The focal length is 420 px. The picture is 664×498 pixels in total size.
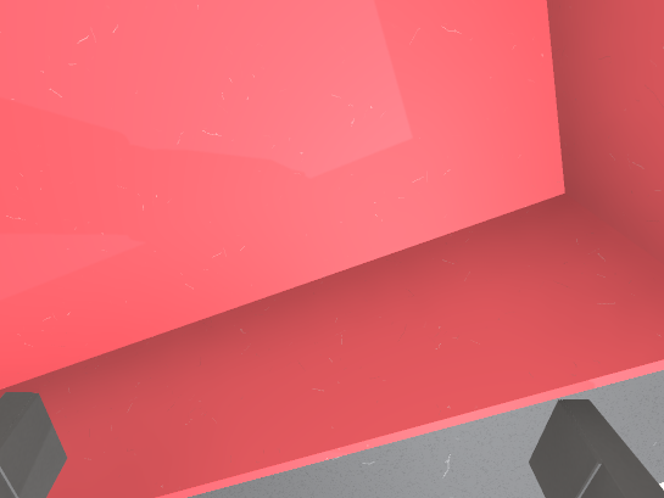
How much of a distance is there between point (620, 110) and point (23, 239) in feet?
0.552

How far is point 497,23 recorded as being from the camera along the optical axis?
4.30 inches

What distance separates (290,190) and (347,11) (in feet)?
0.164

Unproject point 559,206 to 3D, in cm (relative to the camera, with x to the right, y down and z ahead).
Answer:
(6.9, -1.3, 13.0)

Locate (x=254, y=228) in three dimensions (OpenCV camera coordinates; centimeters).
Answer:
(-2.5, -0.7, 13.4)

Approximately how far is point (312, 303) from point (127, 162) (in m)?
0.070

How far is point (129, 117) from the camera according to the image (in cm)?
11.4

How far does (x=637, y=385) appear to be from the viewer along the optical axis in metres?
0.188

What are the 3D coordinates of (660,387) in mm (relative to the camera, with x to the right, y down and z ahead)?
(145, 61, 190)

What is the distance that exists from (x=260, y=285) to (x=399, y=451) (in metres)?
0.118

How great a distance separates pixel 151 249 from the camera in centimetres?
13.5

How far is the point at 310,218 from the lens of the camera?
0.438 ft

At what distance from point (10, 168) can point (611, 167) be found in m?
0.163

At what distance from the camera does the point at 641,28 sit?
0.081 metres

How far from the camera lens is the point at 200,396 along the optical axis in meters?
0.118

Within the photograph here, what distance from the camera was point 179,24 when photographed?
10.4cm

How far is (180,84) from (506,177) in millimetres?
98

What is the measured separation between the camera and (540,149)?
127mm
